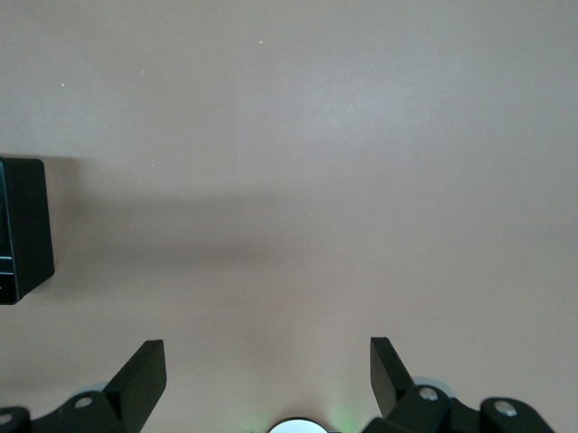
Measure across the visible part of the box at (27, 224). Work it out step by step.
Physical size ~ 23.0 cm
Edges: (27, 159), (27, 294)
Size in pixels = 294 - 159 = 135 px
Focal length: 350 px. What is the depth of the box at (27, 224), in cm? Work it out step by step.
Distance = focal length * physical size / size in pixels = 350 * 23.0 / 135 = 59.6 cm
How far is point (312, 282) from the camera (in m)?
0.67
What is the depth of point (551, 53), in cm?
57.2
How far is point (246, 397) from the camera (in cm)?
72.1
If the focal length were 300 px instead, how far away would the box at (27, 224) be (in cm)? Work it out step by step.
Distance = focal length * physical size / size in pixels = 300 * 23.0 / 135 = 51.1 cm
